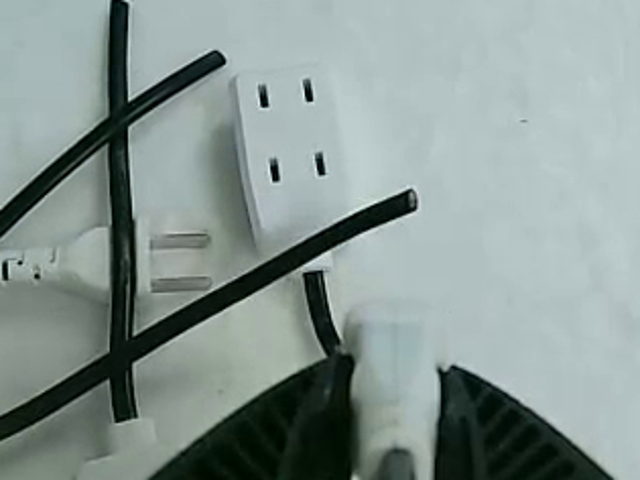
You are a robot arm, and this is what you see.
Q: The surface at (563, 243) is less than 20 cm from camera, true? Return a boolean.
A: False
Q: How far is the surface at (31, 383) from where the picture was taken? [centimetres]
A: 24.5 cm.
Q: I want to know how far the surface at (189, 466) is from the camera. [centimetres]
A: 10.8 cm.
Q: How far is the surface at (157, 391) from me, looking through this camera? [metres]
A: 0.242 m.
